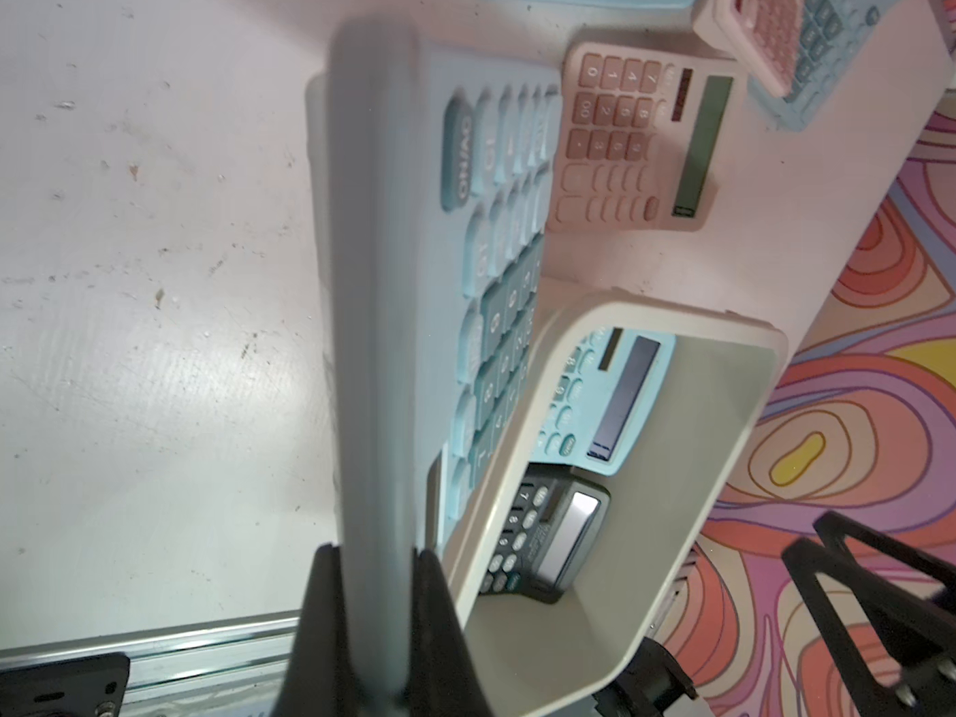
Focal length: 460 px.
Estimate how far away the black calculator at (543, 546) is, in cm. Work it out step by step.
Real size ~ 11.6 cm
Opposite edges: (523, 594), (575, 471)
Size in the image = sqrt((575 - 523)**2 + (594 - 471)**2) = 134 px
Depth = focal length * real size / size in the image = 460 * 11.6 / 134 = 39.8 cm
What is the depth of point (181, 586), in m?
0.33
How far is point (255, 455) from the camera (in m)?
0.31
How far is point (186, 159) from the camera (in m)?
0.23
